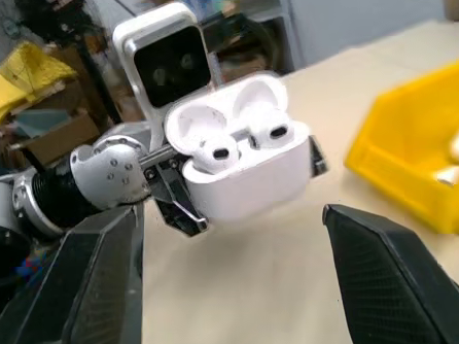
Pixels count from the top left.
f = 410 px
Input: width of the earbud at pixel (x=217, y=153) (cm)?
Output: Something like 2.4cm.
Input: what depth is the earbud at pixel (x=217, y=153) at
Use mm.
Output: 203mm, roughly.
